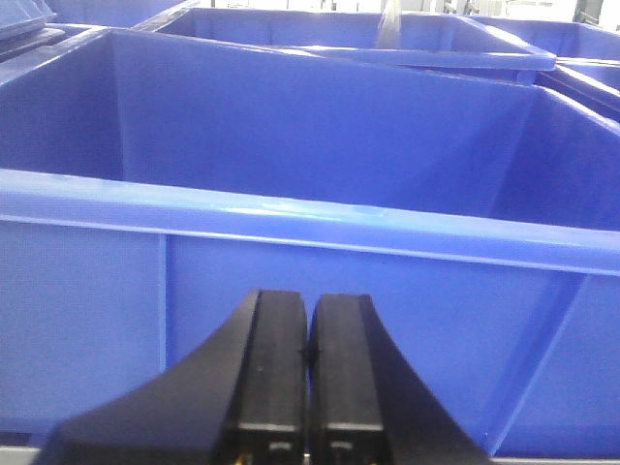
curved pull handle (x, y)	Not in frame
distant one of the surface at 75,237, the surface at 605,381	The surface at 605,381
the surface at 149,419 camera distance	0.063 metres
